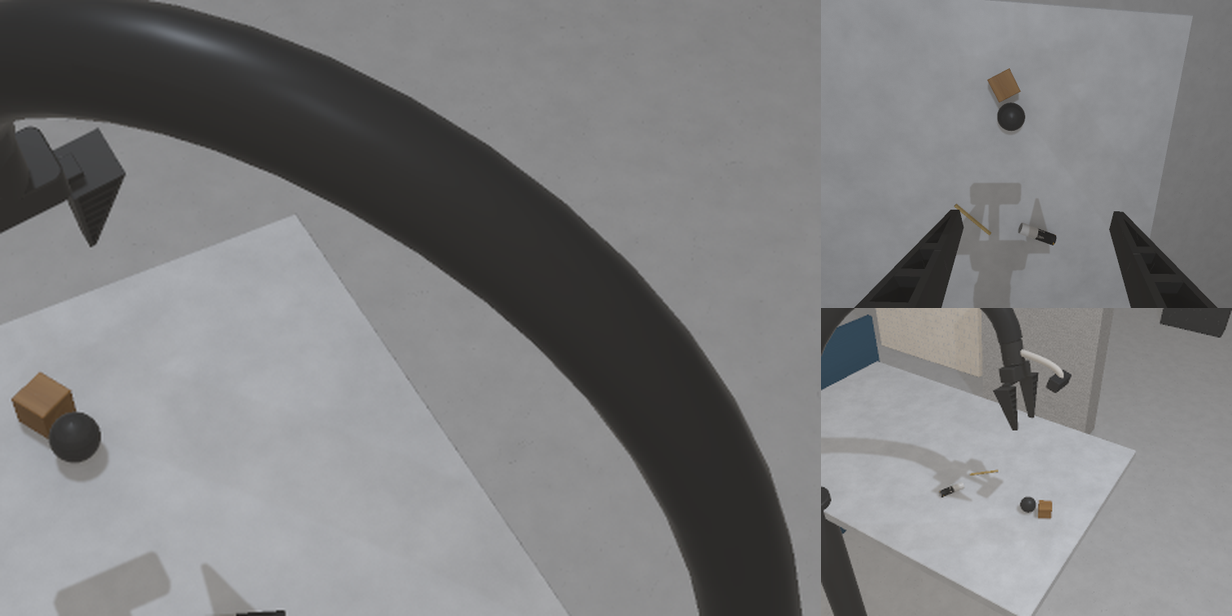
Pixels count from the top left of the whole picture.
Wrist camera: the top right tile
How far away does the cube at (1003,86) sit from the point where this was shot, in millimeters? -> 306 mm.
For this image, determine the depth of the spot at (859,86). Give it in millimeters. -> 316 mm.
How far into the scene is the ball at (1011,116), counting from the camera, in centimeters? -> 31.1 cm.
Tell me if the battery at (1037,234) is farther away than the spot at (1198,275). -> No.
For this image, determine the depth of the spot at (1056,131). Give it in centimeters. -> 36.5 cm.
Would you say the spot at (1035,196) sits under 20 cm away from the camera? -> No.
